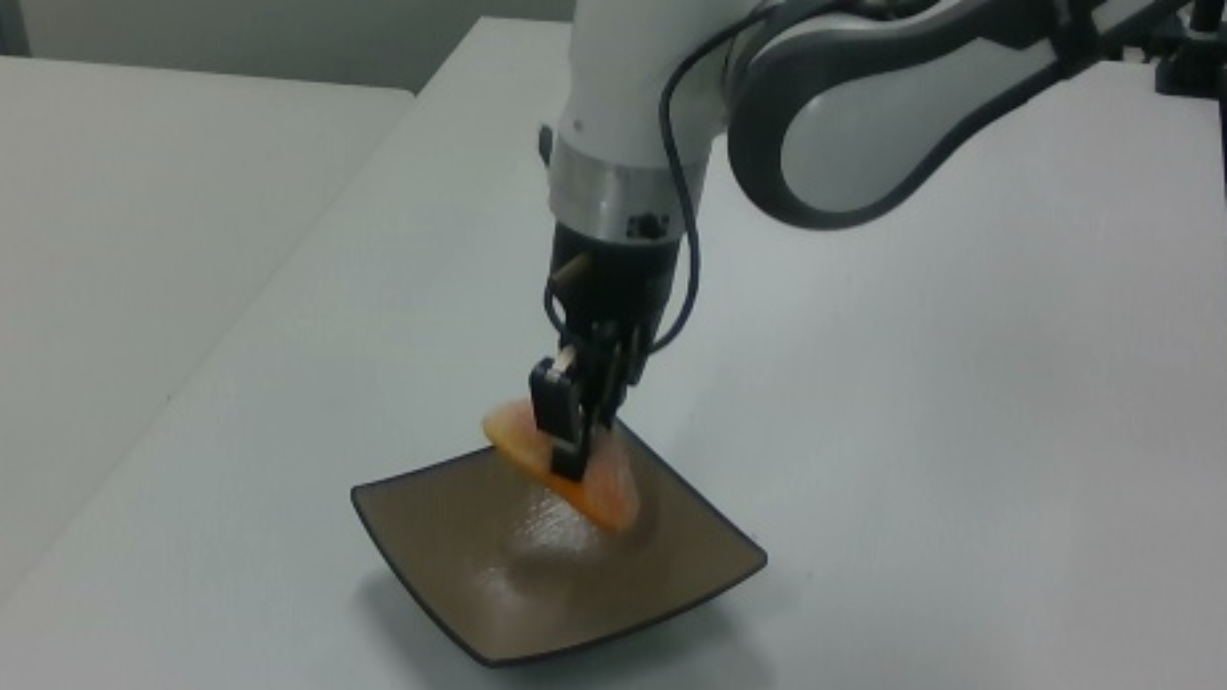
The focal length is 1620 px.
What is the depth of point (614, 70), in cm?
86.3
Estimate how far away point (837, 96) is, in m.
0.775
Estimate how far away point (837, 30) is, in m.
0.797
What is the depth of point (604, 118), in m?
0.884
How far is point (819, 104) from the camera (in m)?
0.777
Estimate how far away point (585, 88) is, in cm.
88.6
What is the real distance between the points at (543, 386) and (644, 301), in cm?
7.7
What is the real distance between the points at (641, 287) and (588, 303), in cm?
3.2
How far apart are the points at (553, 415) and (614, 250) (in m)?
0.118
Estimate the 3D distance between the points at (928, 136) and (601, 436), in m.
0.332
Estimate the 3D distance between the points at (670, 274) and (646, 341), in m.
0.095
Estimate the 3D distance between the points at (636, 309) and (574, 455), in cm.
11.9
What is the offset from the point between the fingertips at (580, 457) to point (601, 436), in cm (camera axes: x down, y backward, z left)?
-1.4, -0.2, -1.4
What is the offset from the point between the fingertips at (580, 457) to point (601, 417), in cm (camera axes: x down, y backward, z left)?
-2.6, 0.5, -1.3
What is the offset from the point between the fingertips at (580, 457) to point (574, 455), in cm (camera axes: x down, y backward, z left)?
-0.2, 3.0, 0.7
